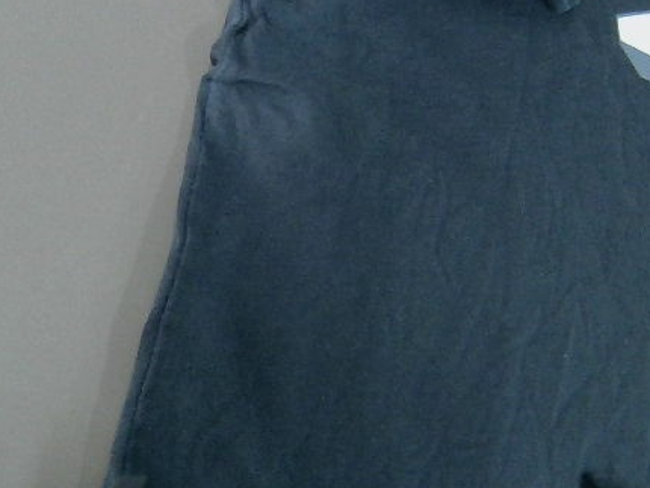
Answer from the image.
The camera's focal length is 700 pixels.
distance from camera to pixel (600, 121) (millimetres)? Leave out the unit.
476
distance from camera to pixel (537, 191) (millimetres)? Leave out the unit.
441
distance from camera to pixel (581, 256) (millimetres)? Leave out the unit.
444
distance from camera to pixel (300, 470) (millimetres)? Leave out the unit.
336
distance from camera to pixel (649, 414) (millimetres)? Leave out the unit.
441
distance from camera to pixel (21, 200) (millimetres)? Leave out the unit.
331
